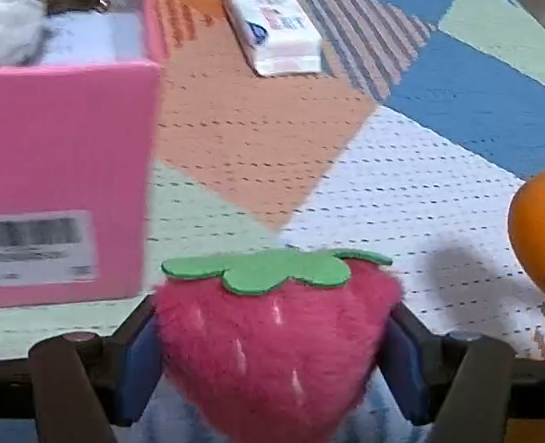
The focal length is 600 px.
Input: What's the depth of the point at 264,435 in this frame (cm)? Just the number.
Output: 12.9
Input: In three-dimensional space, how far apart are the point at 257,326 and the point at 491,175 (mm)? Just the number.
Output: 233
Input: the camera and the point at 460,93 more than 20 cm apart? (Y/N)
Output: Y
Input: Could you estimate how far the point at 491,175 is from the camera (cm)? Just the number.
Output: 32.1
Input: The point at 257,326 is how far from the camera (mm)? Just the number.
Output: 131
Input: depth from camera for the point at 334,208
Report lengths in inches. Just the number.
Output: 11.2
